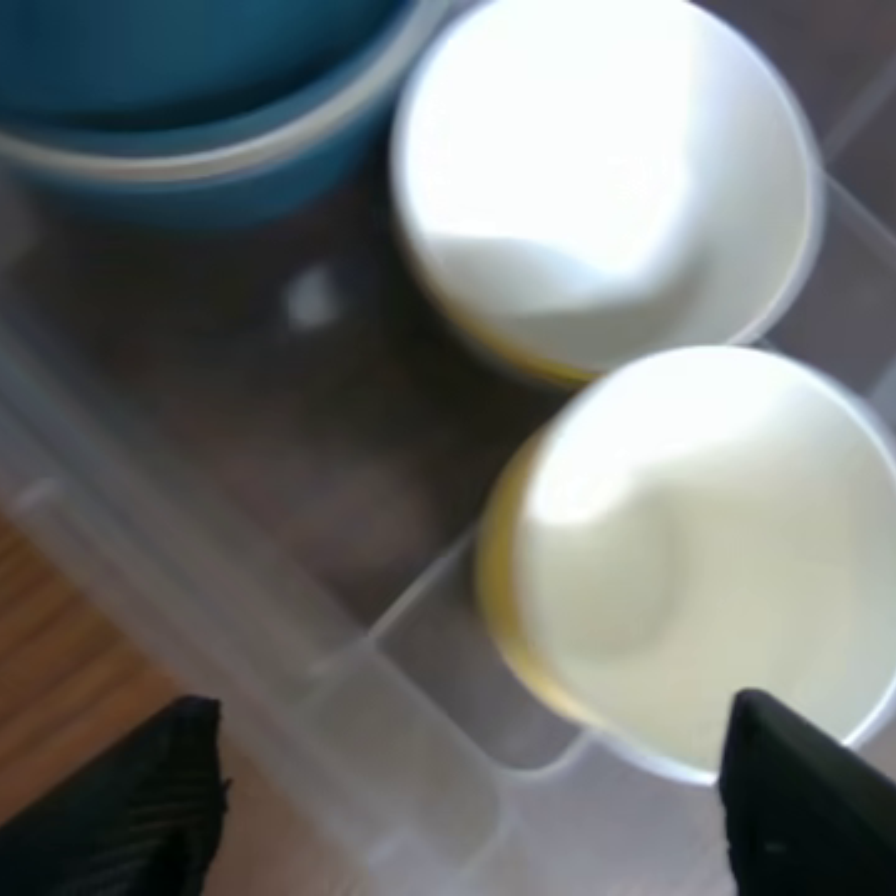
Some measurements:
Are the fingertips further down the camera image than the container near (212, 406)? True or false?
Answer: True.
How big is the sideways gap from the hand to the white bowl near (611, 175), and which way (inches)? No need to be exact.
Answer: Estimate: 2 in to the right.
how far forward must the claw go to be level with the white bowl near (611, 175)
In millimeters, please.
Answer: 203 mm or so.
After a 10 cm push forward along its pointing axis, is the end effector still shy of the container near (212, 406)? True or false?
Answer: true
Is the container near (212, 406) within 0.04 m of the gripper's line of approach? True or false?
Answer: false
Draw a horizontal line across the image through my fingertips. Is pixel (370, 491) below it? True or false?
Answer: False.
